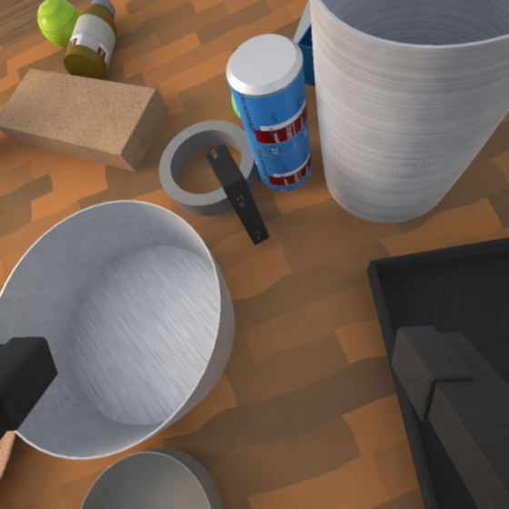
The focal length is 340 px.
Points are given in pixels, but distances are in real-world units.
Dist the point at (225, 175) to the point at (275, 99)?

60 mm

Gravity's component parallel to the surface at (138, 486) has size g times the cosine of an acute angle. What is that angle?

90°

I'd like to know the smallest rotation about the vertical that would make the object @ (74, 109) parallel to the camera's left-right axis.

21°

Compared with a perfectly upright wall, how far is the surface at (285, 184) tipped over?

0°

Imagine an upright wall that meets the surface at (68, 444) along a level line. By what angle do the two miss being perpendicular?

84°

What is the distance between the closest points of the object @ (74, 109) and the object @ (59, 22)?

56 mm

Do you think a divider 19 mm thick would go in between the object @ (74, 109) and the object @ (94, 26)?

no

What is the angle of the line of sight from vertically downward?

23°

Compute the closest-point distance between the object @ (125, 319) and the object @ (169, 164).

35 mm

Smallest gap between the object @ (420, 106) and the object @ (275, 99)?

7 mm

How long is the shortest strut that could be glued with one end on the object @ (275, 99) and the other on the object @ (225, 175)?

27 mm

